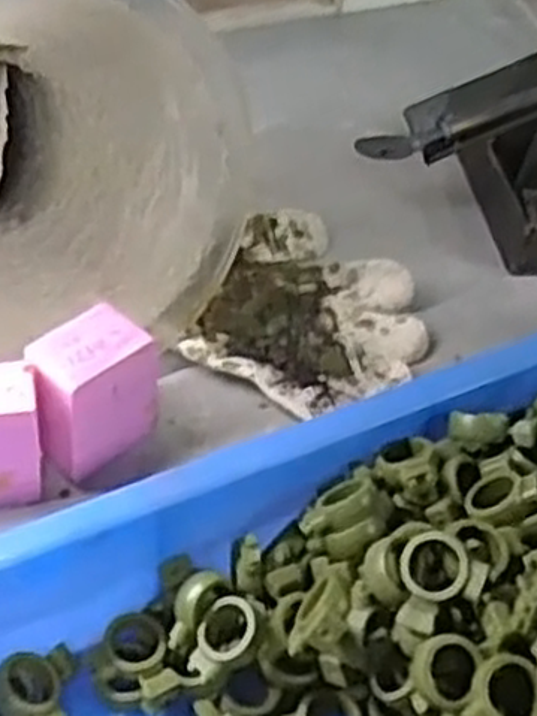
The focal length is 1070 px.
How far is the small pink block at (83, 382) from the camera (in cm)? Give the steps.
Endpoints: (91, 307), (91, 474)
Actual size ~ 8.2 cm
Apparent size = 474 - 307 = 167 px
Distance = focal length * actual size / apparent size = 1070 * 8.2 / 167 = 52.5 cm
